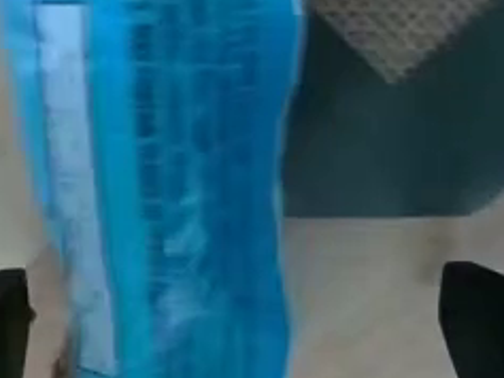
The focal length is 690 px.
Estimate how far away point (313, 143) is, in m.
0.105
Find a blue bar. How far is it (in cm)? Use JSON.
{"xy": [152, 96], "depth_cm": 7.3}
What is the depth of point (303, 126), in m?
0.104
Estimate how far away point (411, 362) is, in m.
0.123
